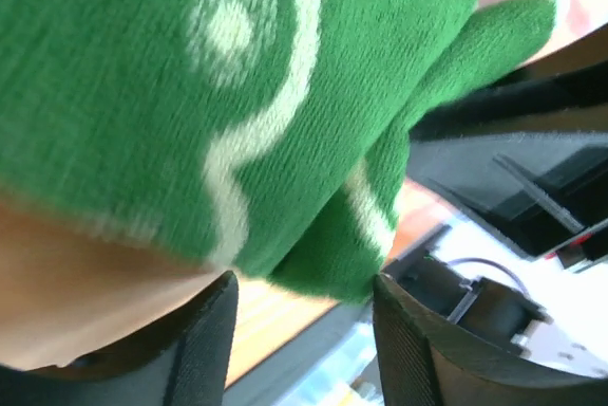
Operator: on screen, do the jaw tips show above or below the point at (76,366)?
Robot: above
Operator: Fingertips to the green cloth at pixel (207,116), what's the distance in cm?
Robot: 8.7 cm
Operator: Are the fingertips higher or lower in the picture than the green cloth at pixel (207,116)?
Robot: lower
